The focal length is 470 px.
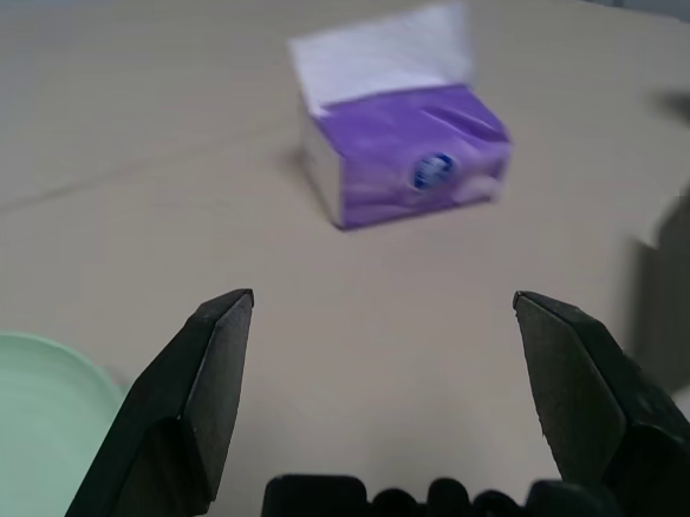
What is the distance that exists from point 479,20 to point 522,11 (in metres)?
0.092

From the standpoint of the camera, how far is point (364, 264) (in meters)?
0.282

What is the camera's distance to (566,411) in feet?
0.303

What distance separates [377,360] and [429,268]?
0.245ft

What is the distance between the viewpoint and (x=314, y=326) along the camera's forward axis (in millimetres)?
247

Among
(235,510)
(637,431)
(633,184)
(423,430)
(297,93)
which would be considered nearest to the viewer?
(637,431)

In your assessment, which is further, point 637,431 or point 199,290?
point 199,290

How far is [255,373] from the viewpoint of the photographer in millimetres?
225

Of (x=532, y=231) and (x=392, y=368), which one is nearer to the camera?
(x=392, y=368)

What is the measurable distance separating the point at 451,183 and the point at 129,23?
0.584 metres

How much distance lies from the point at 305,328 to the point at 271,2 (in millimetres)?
655

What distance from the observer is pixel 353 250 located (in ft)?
0.957

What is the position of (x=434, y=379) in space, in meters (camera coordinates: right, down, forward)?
(0.043, 0.058, 0.223)

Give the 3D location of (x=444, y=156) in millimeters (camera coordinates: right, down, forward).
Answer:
(62, -63, 286)

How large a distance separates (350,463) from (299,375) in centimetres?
4.9

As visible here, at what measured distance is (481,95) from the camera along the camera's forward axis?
1.535ft

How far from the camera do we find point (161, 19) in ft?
2.152

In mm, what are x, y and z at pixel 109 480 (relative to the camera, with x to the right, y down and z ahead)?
(-33, 31, 63)

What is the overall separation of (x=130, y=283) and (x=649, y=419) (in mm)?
262

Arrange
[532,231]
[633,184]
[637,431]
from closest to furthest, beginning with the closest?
[637,431] < [532,231] < [633,184]

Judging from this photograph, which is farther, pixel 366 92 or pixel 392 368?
pixel 366 92

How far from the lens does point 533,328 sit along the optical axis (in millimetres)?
109

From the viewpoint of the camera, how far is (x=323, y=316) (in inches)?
9.92
